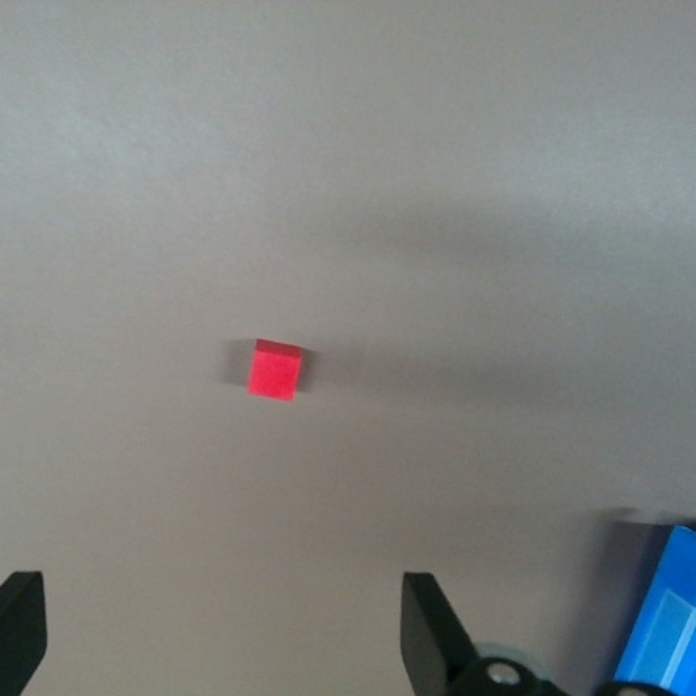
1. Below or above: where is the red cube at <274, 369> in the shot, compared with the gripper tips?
In the shot, the red cube at <274, 369> is above the gripper tips.
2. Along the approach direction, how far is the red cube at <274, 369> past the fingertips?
Something like 11.5 inches.
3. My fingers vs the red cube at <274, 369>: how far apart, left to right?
Something like 0.7 inches to the right.
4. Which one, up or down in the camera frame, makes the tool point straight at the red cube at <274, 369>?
Move up in the image.
